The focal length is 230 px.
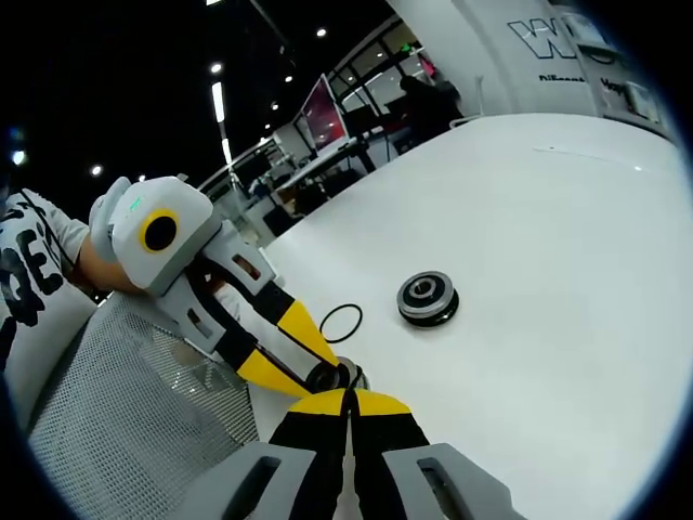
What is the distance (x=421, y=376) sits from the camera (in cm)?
12.5

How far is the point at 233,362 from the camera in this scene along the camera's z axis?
0.120 metres

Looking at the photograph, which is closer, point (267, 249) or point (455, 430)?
point (455, 430)

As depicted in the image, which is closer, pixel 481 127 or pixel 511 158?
pixel 511 158

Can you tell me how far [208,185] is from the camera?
12.712ft

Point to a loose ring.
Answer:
(341, 321)

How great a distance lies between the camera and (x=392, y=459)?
2.00 inches

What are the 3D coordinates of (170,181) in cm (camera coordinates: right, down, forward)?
(-10.2, -5.4, 9.3)

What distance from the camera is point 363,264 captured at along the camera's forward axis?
10.08 inches

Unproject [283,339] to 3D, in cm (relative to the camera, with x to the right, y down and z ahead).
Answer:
(-6.8, 6.5, 22.2)

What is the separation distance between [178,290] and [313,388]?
0.115 meters

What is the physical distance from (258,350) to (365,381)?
0.068 meters

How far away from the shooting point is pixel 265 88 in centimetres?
251.1

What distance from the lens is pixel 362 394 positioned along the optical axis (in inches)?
3.66

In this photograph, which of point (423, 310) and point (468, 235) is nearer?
point (423, 310)

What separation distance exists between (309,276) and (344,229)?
0.375 ft

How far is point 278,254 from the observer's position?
1.482ft

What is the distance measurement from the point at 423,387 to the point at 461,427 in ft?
0.116
